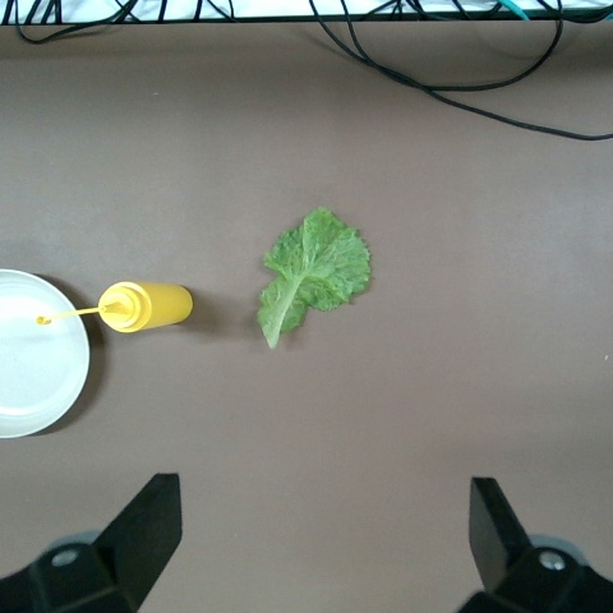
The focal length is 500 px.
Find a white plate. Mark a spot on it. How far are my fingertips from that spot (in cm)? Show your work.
Where the fingertips would meet: pixel (329, 488), depth ~ 16.4 cm
White plate: pixel (9, 354), depth ~ 59.0 cm
Forward = object depth - fingertip depth = 59.0 - 16.4 = 42.6 cm
Right of the fingertips ~ -41.4 cm
Down from the fingertips ~ -0.4 cm
Distance = sqrt(forward**2 + right**2 + down**2) = sqrt(42.6**2 + (-41.4)**2 + (-0.4)**2) = 59.4 cm
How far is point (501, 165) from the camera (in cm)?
61.1
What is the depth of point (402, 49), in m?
0.603
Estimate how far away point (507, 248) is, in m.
0.614
